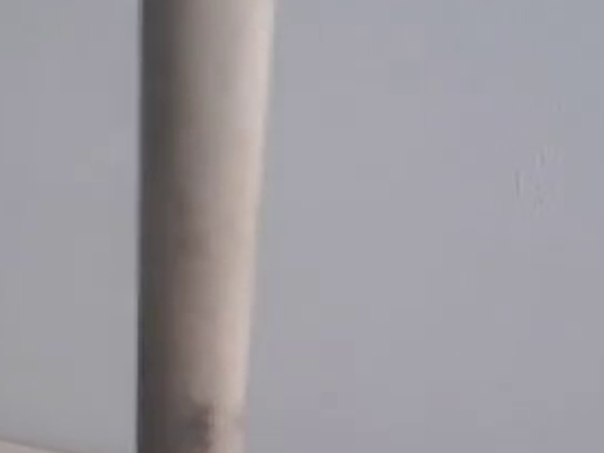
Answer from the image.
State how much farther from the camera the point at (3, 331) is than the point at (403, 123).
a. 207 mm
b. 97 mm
b
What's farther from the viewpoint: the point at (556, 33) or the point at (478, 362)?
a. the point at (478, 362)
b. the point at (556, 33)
a
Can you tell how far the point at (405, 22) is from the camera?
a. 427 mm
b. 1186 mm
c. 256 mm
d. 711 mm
a
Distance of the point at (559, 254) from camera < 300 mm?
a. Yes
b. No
b
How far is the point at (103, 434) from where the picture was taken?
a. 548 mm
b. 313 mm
a
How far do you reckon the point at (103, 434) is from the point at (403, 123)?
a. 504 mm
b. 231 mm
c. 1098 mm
b
